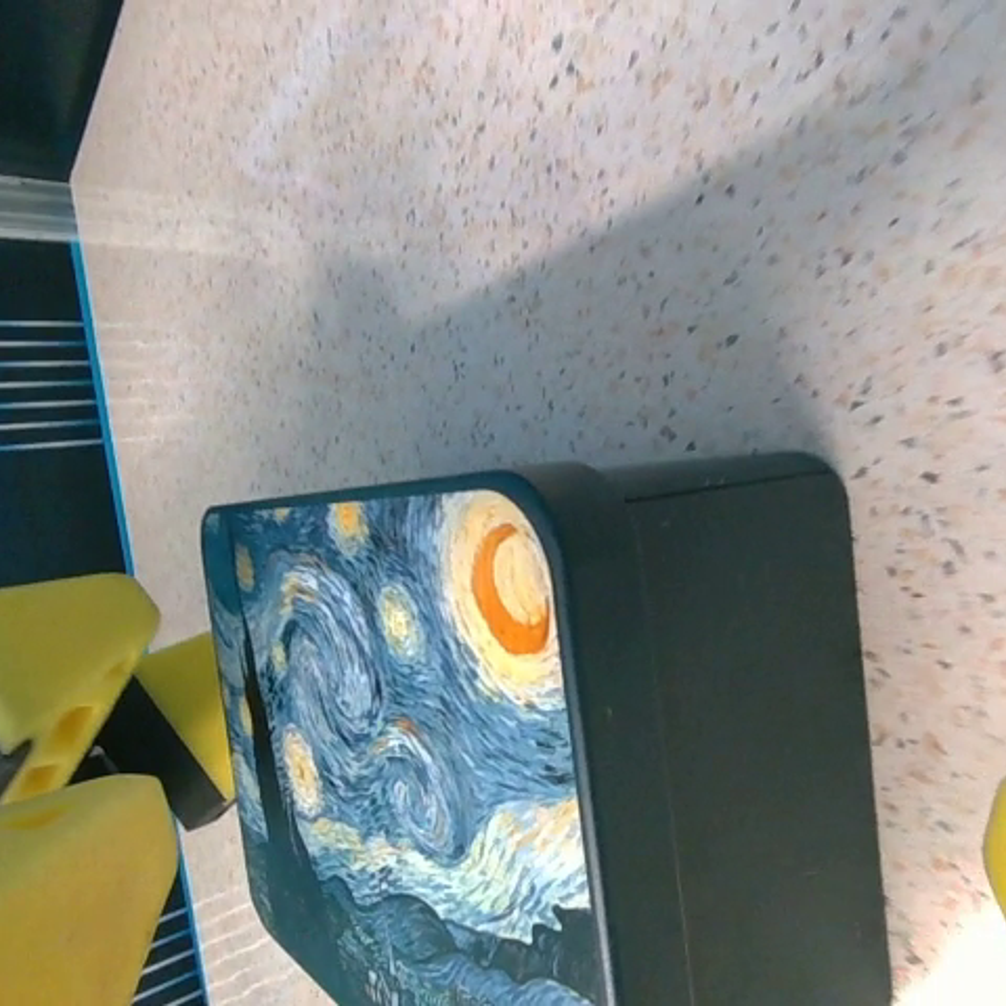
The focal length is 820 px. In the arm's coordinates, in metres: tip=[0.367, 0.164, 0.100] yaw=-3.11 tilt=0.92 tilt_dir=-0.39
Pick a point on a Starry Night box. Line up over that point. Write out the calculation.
Starry Night box: pixel (550, 728)
Where the gripper would land: (950, 658)
Offset right in the picture ≈ -0.021 m
Offset up in the picture ≈ 0.002 m
Picture right, in the arm's axes = (cos(yaw), sin(yaw)) = (cos(-3.11), sin(-3.11)) = (-1.000, -0.032)
Picture up, in the arm's axes = (-sin(yaw), cos(yaw)) = (0.032, -1.000)
Move = offset right × picture right + offset up × picture up = -0.021 × (-1.000, -0.032) + 0.002 × (0.032, -1.000) = (0.021, -0.001) m
Goal = tip + move = (0.367, 0.164) + (0.021, -0.001) = (0.388, 0.163) m
Length of the move = √(0.021² + (-0.001)²) = 0.021 m
Lined up before moving (within 0.02 m)? 0.021 ≥ 0.02, so no
